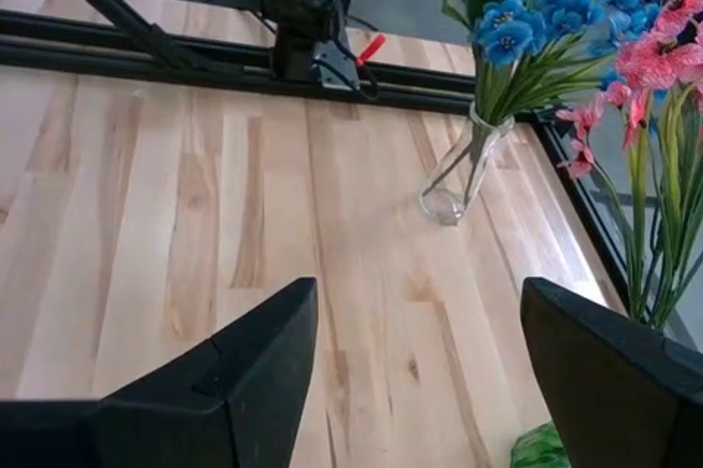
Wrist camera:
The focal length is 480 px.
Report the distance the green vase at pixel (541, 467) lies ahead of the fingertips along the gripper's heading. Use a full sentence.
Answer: The remaining forward travel before the fingers are even with the green vase at pixel (541, 467) is 7.7 inches.
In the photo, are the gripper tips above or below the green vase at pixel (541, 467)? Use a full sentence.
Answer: The gripper tips appear above the green vase at pixel (541, 467) in the photo.
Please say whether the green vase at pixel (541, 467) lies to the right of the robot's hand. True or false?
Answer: true
